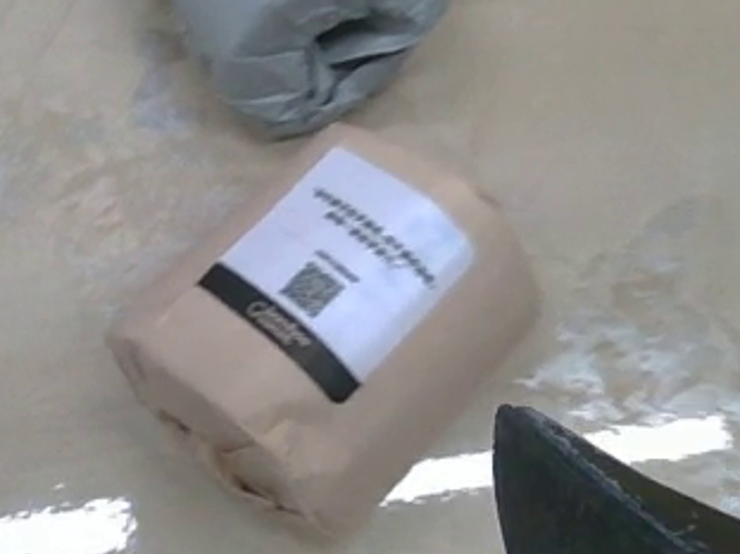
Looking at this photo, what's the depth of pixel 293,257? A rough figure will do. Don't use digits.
Two hundred eighty-four millimetres
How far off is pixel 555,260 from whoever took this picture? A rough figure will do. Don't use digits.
Four hundred ten millimetres
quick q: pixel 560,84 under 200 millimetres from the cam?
No
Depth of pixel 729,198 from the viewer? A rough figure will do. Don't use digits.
Four hundred thirty millimetres
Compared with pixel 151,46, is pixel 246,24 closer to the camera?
Yes
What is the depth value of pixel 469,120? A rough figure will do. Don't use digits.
Four hundred thirty-two millimetres
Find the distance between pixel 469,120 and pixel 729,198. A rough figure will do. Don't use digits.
One hundred twenty millimetres
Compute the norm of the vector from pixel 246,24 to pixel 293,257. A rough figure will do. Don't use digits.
One hundred eight millimetres
